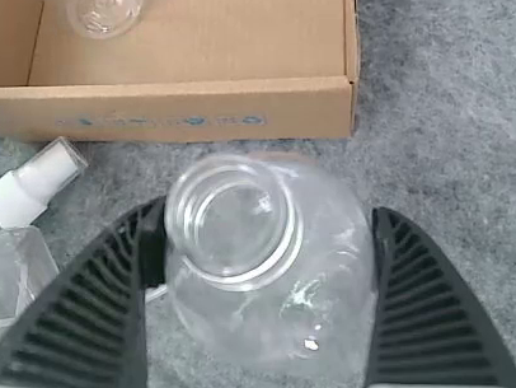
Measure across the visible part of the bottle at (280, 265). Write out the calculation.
Physical size ≈ 4.6 cm
Opposite edges: (167, 265), (373, 265)
Size in pixels = 373 − 167 = 206 px
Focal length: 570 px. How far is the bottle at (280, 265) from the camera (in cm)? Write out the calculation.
Distance from the camera = focal length × physical size ÷ size in pixels = 570 × 4.6 ÷ 206 = 12.7 cm
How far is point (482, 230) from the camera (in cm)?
28.9
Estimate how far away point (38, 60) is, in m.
0.356
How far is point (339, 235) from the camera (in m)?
0.128
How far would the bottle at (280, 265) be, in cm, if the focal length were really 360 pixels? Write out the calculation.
Distance from the camera = focal length × physical size ÷ size in pixels = 360 × 4.6 ÷ 206 = 8.0 cm
